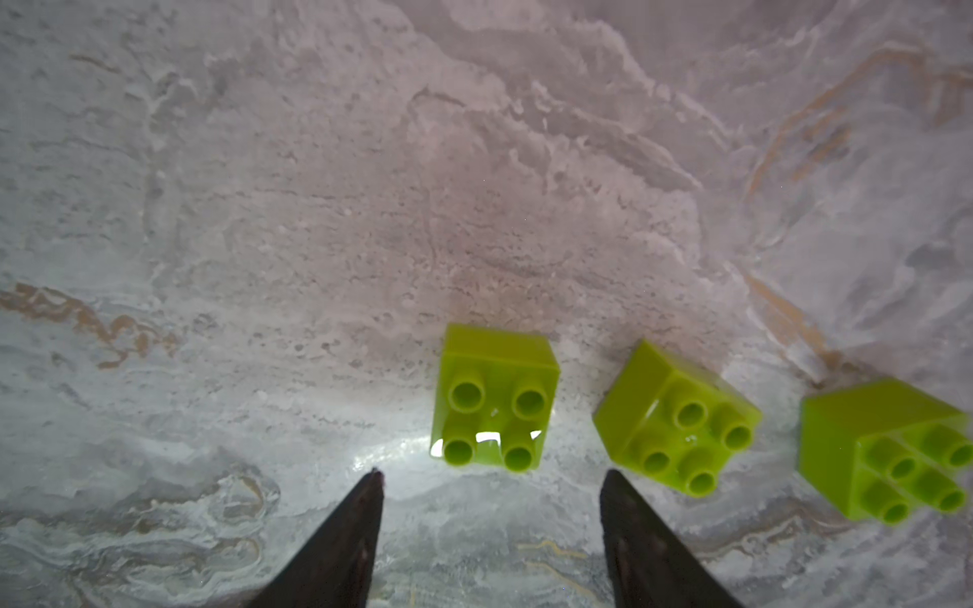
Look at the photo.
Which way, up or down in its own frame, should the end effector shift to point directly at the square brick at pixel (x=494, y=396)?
up
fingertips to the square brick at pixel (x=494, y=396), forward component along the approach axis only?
7 mm
